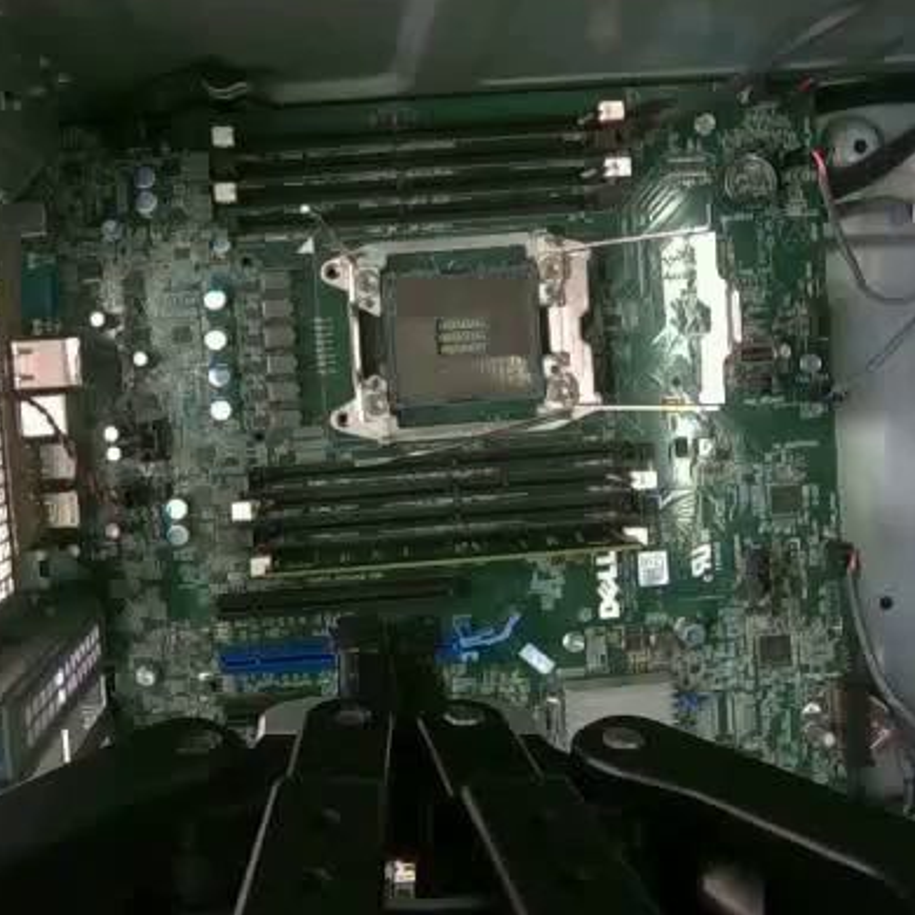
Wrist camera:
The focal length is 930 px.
**Confirm or deny: the processor chip at (461,329) is wider than 3 centimeters.**
Yes

**distance from camera to the processor chip at (461,329) (cm)?**
Around 35.1 centimeters

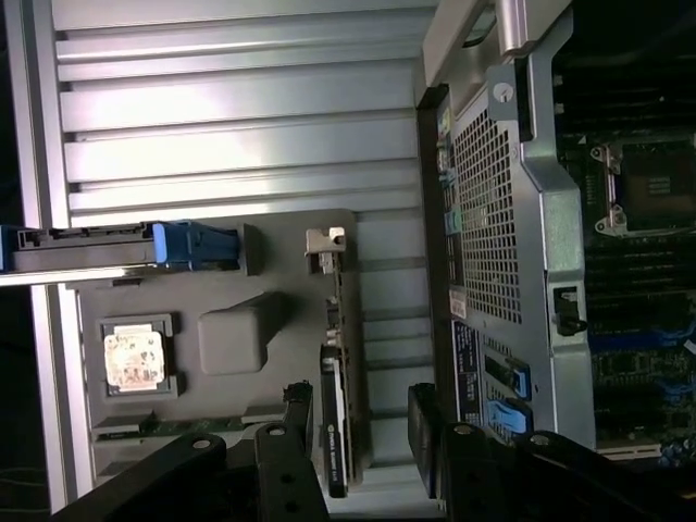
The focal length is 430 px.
**distance from camera to the processor chip at (134,352) (cm)?**
Around 31.8 centimeters

